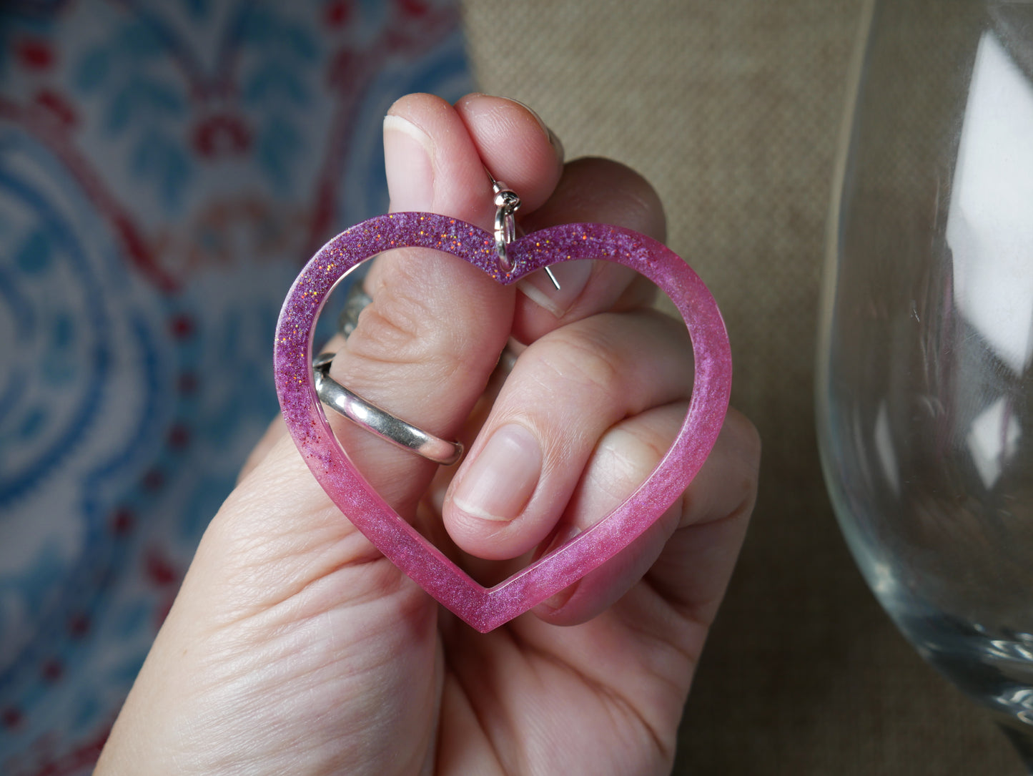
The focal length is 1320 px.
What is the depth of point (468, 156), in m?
0.16
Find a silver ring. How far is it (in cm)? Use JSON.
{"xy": [379, 418], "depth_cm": 16.1}
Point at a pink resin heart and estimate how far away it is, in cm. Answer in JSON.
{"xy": [522, 262], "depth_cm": 15.8}
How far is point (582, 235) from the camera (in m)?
0.16
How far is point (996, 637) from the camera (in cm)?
16.6
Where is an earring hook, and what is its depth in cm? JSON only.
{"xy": [507, 224], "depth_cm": 15.8}
